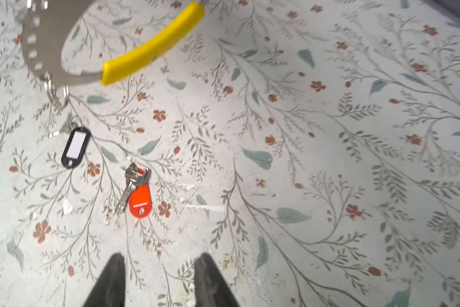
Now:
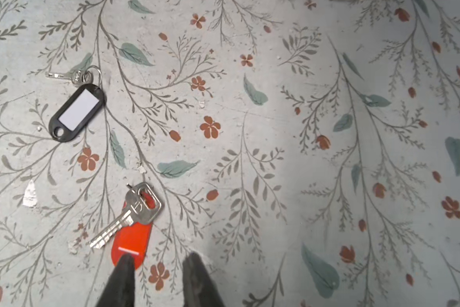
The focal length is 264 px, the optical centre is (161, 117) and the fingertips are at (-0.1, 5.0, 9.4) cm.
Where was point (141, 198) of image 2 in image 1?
[135, 171]
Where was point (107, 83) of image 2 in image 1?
[87, 123]
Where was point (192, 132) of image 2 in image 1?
[150, 123]
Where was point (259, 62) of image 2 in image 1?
[172, 66]
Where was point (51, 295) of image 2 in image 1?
[104, 253]
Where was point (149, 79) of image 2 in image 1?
[111, 108]
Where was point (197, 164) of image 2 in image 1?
[160, 138]
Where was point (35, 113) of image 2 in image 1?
[50, 161]
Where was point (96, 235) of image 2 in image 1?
[117, 206]
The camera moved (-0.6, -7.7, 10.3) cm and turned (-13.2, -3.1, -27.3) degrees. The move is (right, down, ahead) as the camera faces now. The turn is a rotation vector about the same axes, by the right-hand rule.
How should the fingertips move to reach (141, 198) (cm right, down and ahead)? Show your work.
Match in image 1: (135, 171)
Lens distortion: small
With the camera's turn undone = (135, 171) rotated by (13.2, 3.1, 27.3) degrees = (142, 97)
Disparity in y = 97 - 198 = -101 px
Pixels from centre = 97 - 117 = -20 px
Depth = (focal length * move down - pixels from centre * move ahead) / disparity = (264 * (-7.7) - (-20) * 10.3) / (-101) = (-2032.8 - (-206)) / (-101) = -1826.8 / (-101) = 18.1 cm
Right of the camera: about -1.3 cm
Down from the camera: about 5.1 cm
From the fingertips = (right, down, depth) - fingertips = (-1.3, 5.1, 18.1) - (-0.1, 5.0, 9.4) = (-1.2, 0.1, 8.7) cm
Between the fingers? no
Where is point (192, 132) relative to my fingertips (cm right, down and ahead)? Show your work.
Match in image 1: (150, 123)
Lens distortion: small
With the camera's turn undone = (150, 123) rotated by (13.2, 3.1, 27.3) degrees = (177, 61)
Disparity in y = 61 - 132 = -71 px
Pixels from centre = 61 - 117 = -56 px
Depth = (focal length * move down - pixels from centre * move ahead) / disparity = (264 * (-7.7) - (-56) * 10.3) / (-71) = (-2032.8 - (-576.8)) / (-71) = -1456 / (-71) = 20.5 cm
Right of the camera = (x - centre x) * depth / focal length = (192 - 161) * 20.5 / 264 = 2.4 cm
Down from the camera = (y - centre y) * depth / focal length = (132 - 117) * 20.5 / 264 = 1.2 cm
From the fingertips = (right, down, depth) - fingertips = (2.4, 1.2, 20.5) - (-0.1, 5.0, 9.4) = (2.5, -3.8, 11.1) cm
Between the fingers? no
